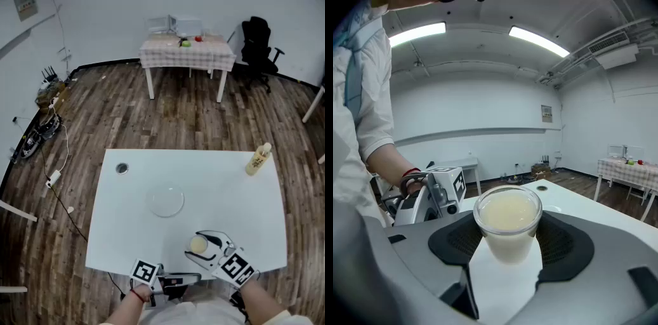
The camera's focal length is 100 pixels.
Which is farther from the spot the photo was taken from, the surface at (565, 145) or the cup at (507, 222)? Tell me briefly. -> Farther: the surface at (565, 145)
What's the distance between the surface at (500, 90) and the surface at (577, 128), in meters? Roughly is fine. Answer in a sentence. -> It's about 2.4 metres.
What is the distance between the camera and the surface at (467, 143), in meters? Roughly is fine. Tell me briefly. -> Looks like 2.2 metres.
